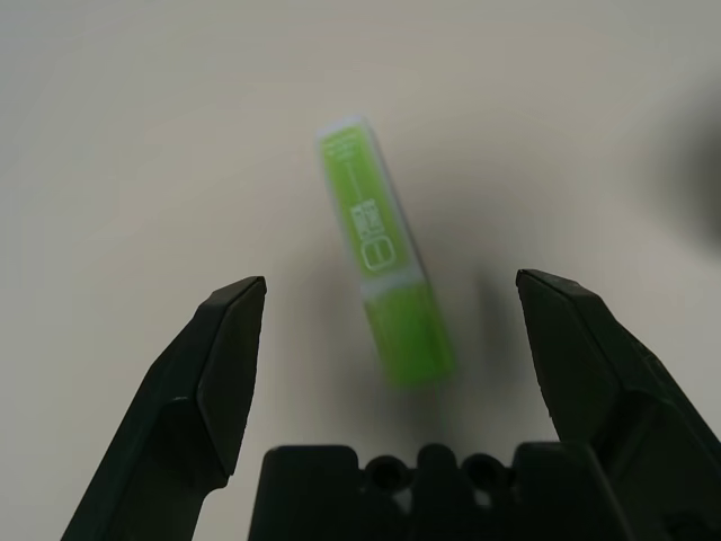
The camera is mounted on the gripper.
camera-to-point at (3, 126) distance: 24.7 cm
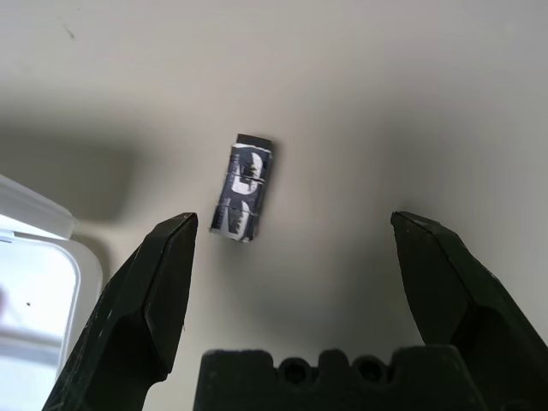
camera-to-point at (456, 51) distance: 14.4 cm
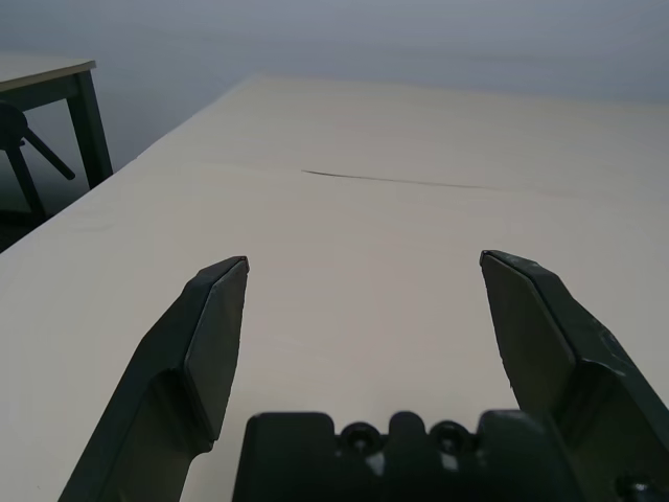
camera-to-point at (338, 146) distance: 52.8 cm
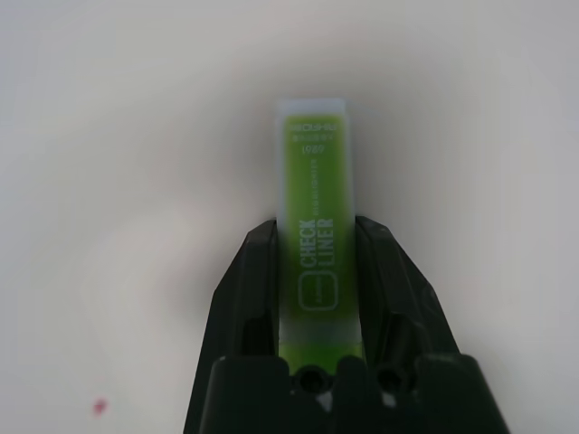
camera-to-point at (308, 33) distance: 12.3 cm
